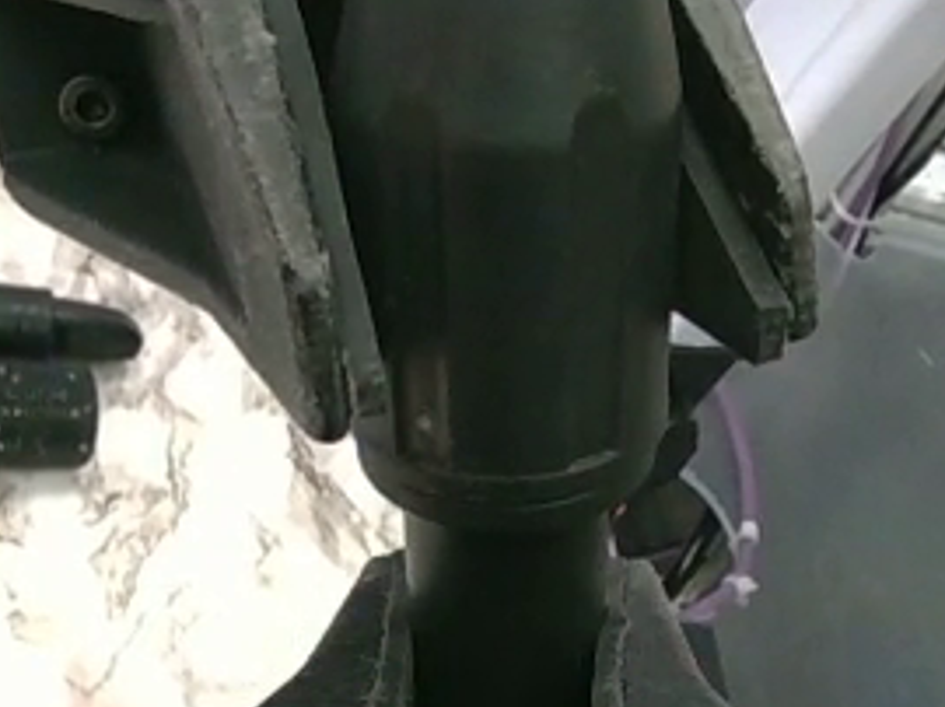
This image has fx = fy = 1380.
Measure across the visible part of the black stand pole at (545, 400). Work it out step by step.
True span ≈ 2.1 cm
Opposite edges: (386, 400), (663, 400)
Span in pixels = 663 - 386 = 277 px
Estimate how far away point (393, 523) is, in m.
0.57
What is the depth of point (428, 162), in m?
0.09
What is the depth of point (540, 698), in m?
0.11
